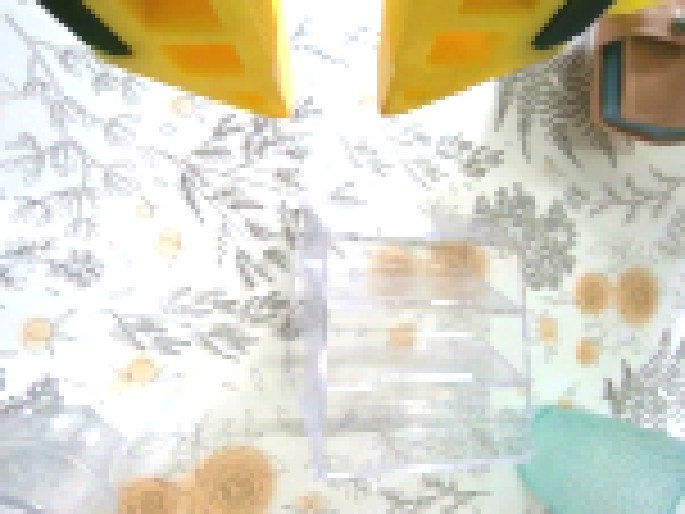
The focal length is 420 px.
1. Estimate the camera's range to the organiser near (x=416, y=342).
Roughly 24.2 centimeters.
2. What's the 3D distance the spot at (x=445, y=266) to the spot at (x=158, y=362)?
About 16.4 centimeters.
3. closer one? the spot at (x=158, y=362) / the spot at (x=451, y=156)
The nearer one is the spot at (x=158, y=362).
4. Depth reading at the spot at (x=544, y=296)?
Depth: 26.9 centimeters.
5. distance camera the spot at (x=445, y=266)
24.7 centimeters or so.
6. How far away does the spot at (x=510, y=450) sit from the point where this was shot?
I'd estimate 19.6 centimeters.
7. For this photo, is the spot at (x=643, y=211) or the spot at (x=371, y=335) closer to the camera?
It looks like the spot at (x=371, y=335) is nearer.
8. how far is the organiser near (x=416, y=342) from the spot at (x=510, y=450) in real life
roughly 7.2 centimeters
